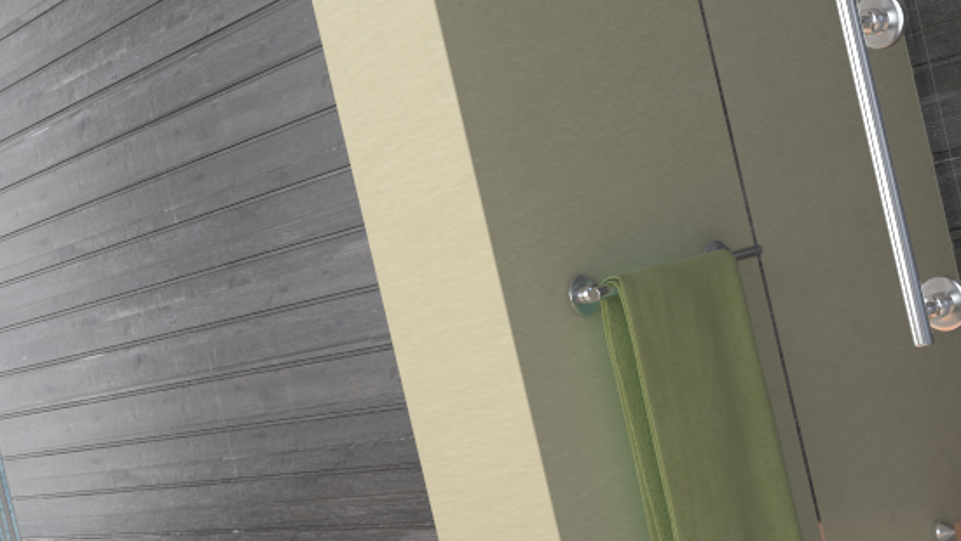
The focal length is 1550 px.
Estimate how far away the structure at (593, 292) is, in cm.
177.3
